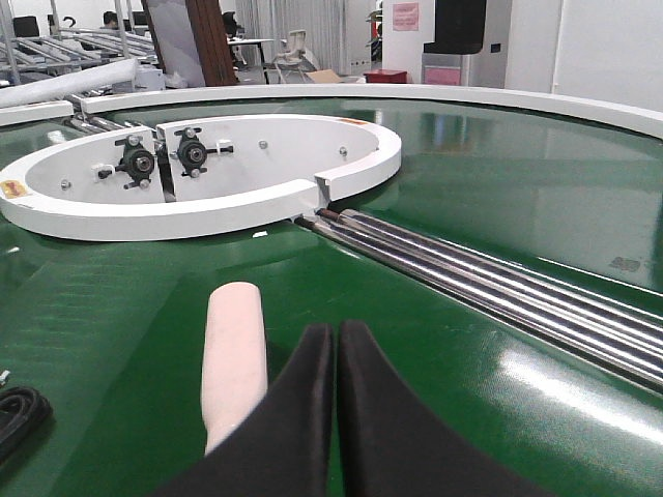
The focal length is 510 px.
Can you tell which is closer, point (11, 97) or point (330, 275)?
point (330, 275)

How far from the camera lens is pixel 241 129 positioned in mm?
1127

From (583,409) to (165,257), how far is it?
1.401 feet

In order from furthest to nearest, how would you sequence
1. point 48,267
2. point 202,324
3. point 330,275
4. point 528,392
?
1. point 48,267
2. point 330,275
3. point 202,324
4. point 528,392

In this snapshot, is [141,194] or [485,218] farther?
[141,194]

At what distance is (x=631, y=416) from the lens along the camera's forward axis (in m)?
0.325

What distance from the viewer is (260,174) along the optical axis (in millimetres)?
1142

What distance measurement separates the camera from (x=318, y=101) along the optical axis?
1.568 metres

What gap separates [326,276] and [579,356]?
234 mm

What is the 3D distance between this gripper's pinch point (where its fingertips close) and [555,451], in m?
0.246

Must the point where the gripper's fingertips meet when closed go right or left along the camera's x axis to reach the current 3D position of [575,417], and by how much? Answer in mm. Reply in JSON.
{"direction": "right", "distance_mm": 153}

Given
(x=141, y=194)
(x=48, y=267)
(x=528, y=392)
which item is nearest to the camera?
(x=528, y=392)

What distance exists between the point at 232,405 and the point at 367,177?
50.4 cm

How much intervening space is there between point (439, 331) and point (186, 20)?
6.172 feet

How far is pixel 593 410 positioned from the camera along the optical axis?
13.04 inches

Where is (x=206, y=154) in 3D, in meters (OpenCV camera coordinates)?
(-0.273, -0.163, 1.107)

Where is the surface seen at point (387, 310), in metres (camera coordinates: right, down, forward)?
(0.049, 0.071, 0.453)

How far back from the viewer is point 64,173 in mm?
888

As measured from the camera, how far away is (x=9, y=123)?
1318 millimetres

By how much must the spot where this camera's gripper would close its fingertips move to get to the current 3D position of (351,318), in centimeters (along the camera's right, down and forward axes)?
(1.6, 4.7, 32.2)

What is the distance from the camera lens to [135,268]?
54.6 centimetres

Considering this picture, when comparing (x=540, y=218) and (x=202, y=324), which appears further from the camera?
(x=540, y=218)

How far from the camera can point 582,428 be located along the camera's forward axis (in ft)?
1.043

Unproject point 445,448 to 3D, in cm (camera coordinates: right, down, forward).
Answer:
(1.5, 2.9, 6.8)

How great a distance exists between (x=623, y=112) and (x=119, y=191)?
1.044m

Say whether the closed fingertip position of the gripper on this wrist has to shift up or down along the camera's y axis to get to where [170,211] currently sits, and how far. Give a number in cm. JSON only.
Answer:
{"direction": "up", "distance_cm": 5.1}

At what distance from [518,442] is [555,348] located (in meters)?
0.109
